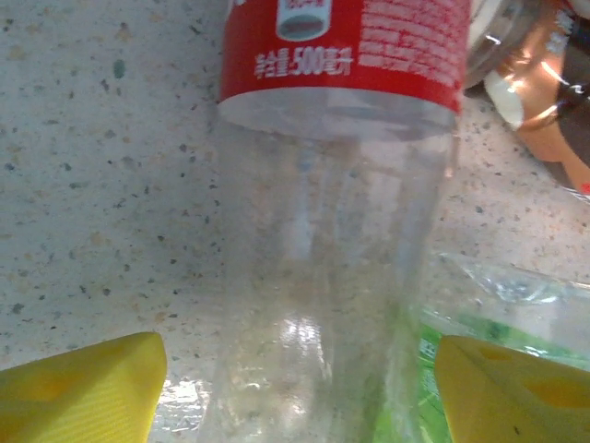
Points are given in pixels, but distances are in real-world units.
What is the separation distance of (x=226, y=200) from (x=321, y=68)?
0.063 metres

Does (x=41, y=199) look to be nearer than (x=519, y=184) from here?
Yes

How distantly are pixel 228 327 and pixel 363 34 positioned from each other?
0.322 feet

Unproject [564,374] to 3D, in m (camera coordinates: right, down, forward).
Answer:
(0.052, 0.030, 0.069)

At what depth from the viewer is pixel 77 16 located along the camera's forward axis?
10.3 cm

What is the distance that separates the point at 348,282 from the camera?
0.444 feet

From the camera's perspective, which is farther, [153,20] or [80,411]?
[153,20]

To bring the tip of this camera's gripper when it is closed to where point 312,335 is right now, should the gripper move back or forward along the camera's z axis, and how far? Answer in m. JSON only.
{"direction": "forward", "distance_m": 0.040}

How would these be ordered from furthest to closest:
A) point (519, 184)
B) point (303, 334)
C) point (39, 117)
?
point (519, 184)
point (303, 334)
point (39, 117)

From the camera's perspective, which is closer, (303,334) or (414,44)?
(414,44)

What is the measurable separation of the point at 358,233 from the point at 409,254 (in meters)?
0.025

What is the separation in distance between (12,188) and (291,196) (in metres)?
0.084

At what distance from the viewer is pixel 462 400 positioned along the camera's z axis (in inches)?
3.12

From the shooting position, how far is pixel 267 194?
0.124 m

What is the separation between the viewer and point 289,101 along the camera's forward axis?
7.3cm

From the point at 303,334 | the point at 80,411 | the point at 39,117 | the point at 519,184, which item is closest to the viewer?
the point at 80,411

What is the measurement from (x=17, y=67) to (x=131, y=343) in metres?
0.084

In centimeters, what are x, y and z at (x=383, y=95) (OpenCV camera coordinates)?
(1.7, -2.4, 6.9)

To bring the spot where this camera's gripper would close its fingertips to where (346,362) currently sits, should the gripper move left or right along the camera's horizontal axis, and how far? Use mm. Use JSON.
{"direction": "right", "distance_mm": 18}

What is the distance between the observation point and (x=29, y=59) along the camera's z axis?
3.97 inches

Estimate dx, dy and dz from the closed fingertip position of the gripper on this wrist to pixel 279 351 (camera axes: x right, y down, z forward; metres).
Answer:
(-0.007, 0.013, 0.036)

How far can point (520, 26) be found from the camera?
10.8 cm

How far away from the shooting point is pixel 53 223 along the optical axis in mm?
106

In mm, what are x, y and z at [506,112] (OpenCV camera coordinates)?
(77, -39, 129)

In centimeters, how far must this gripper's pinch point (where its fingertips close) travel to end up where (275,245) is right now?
4.2

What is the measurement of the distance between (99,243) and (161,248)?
0.018m

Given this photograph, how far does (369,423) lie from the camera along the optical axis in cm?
14.1
